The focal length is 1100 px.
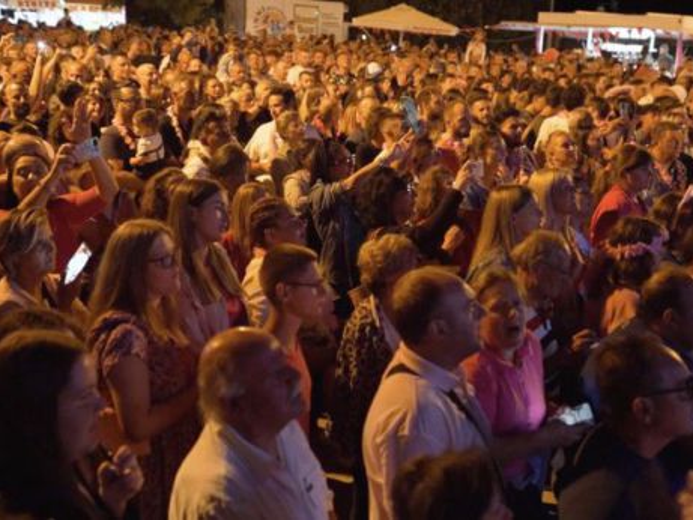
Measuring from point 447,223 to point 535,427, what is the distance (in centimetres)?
262

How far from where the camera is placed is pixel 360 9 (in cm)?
4109

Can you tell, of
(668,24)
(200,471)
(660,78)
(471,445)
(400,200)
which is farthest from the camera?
(668,24)

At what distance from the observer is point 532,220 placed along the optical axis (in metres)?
5.40

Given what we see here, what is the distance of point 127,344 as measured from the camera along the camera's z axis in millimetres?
3473

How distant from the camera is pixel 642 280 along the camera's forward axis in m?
4.86

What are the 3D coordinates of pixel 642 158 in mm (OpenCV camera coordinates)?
(1872, -642, 6939)

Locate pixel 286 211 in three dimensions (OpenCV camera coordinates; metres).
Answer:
(-0.27, -0.22, 4.99)

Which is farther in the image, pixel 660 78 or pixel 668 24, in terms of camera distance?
pixel 668 24

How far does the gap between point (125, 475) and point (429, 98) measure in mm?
8960

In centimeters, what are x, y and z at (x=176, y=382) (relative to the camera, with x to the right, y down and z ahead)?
(-57, 41, 368)

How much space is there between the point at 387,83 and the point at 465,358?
11.8 metres

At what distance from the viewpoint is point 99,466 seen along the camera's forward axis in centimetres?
291

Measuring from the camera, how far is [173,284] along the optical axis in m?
3.83

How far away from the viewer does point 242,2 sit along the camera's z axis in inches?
1122

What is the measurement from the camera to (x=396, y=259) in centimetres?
447

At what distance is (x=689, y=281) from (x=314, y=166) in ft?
11.4

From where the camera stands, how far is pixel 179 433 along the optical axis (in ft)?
12.3

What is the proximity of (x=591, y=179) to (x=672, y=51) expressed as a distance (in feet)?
84.7

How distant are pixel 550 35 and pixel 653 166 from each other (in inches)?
1123

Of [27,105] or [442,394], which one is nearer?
[442,394]

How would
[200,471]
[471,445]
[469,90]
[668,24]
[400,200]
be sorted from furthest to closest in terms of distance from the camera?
[668,24]
[469,90]
[400,200]
[471,445]
[200,471]
